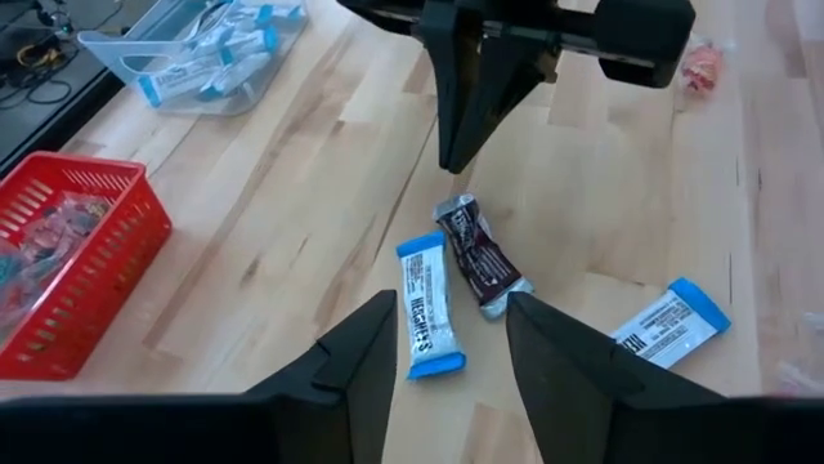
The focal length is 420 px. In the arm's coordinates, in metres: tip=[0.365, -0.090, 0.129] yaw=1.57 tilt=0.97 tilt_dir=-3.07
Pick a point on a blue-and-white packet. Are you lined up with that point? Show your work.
Blue-and-white packet: at (428, 306)
Where the gripper would land, going straight down: (463, 420)
Offset right in the picture ≈ -0.016 m
Offset up in the picture ≈ 0.058 m
Picture right, in the arm's axes = (cos(yaw), sin(yaw)) = (cos(1.57), sin(1.57)) = (0.001, 1.000)
Picture up, in the arm's axes = (-sin(yaw), cos(yaw)) = (-1.000, 0.001)
Move = offset right × picture right + offset up × picture up = -0.016 × (0.001, 1.000) + 0.058 × (-1.000, 0.001) = (-0.058, -0.016) m
Target = tip + move = (0.365, -0.090) + (-0.058, -0.016) = (0.307, -0.106) m
Distance to move = √((-0.058)² + (-0.016)²) = 0.060 m
Lined up (within 0.02 m)? 0.060 ≥ 0.02, so no
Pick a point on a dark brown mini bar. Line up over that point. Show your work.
Dark brown mini bar: at (480, 255)
Where the gripper would land, going straight down: (463, 420)
Offset right in the picture ≈ 0.016 m
Offset up in the picture ≈ 0.091 m
Picture right, in the arm's axes = (cos(yaw), sin(yaw)) = (cos(1.57), sin(1.57)) = (0.001, 1.000)
Picture up, in the arm's axes = (-sin(yaw), cos(yaw)) = (-1.000, 0.001)
Move = offset right × picture right + offset up × picture up = 0.016 × (0.001, 1.000) + 0.091 × (-1.000, 0.001) = (-0.091, 0.016) m
Target = tip + move = (0.365, -0.090) + (-0.091, 0.016) = (0.274, -0.074) m
Distance to move = √((-0.091)² + 0.016²) = 0.092 m
Already lined up (within 0.02 m)? 0.092 ≥ 0.02, so no
